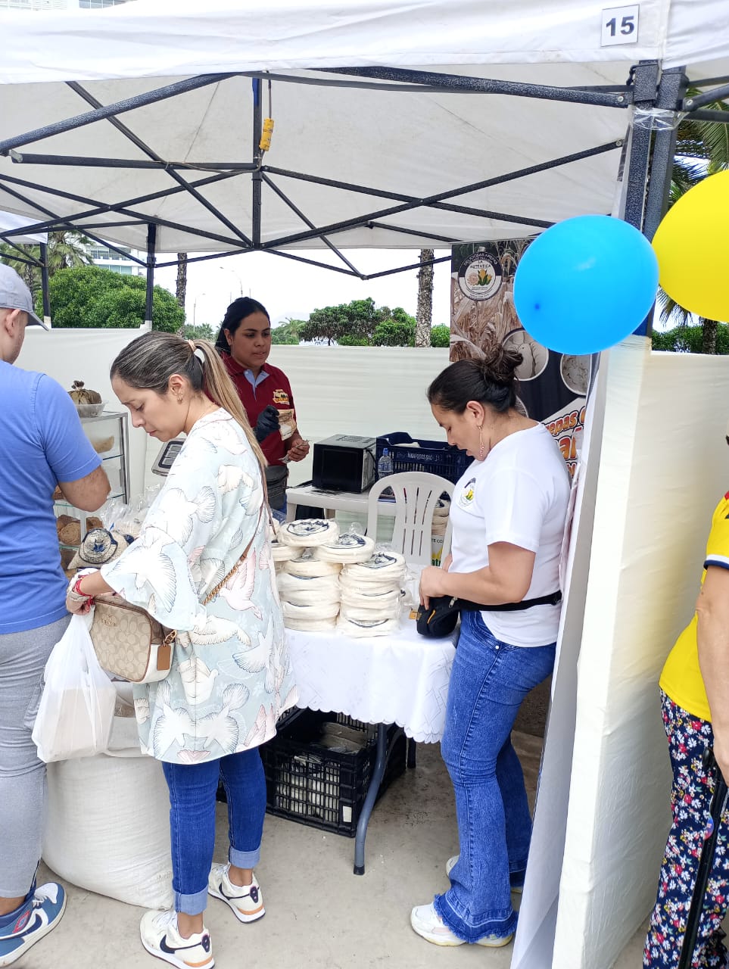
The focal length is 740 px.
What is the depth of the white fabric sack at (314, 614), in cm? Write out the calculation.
Edges: (282, 611), (339, 612)
True size ≈ 19.4 cm
Size in the image = √((339 − 282)² + (612 − 611)²) = 57 px
Depth = focal length × true size ÷ size in the image = 740 × 19.4 ÷ 57 = 251.9 cm
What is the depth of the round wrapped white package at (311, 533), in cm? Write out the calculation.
Edges: (276, 533), (339, 533)
True size ≈ 21.6 cm
Size in the image = 339 − 276 = 63 px
Depth = focal length × true size ÷ size in the image = 740 × 21.6 ÷ 63 = 253.7 cm
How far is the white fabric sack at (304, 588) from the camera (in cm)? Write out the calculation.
Edges: (277, 587), (339, 592)
True size ≈ 21.0 cm
Size in the image = √((339 − 277)² + (592 − 587)²) = 62 px
Depth = focal length × true size ÷ size in the image = 740 × 21.0 ÷ 62 = 250.6 cm
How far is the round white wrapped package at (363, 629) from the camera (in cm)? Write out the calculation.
Edges: (336, 625), (396, 630)
True size ≈ 20.6 cm
Size in the image = √((396 − 336)² + (630 − 625)²) = 60 px
Depth = focal length × true size ÷ size in the image = 740 × 20.6 ÷ 60 = 254.1 cm
